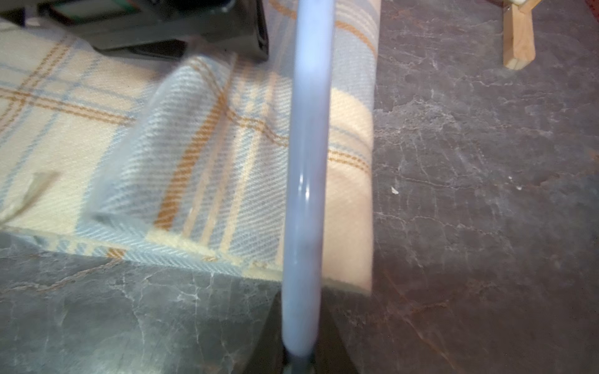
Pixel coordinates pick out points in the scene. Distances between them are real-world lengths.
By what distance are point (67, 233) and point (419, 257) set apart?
0.21 meters

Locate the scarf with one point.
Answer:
(211,145)

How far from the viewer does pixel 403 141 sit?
0.626ft

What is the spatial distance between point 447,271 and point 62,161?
0.25 m

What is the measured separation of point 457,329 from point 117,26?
23.9 cm

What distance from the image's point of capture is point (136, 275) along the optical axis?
4.84 inches

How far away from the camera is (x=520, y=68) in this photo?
0.842ft

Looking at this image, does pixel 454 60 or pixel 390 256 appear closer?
pixel 390 256

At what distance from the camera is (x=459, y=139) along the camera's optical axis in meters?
0.20

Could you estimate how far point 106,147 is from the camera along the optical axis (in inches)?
4.64

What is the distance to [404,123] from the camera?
0.649ft

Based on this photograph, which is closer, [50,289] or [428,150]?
[50,289]

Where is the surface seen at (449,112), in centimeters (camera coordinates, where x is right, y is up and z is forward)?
(15.7, 6.8, 21.4)

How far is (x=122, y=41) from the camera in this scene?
84mm

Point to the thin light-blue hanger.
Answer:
(308, 161)

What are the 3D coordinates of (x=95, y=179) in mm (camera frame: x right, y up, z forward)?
(-108, 2, 113)

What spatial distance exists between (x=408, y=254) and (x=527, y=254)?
4.27 inches

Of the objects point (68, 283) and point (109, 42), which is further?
point (68, 283)

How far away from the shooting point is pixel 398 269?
151 millimetres
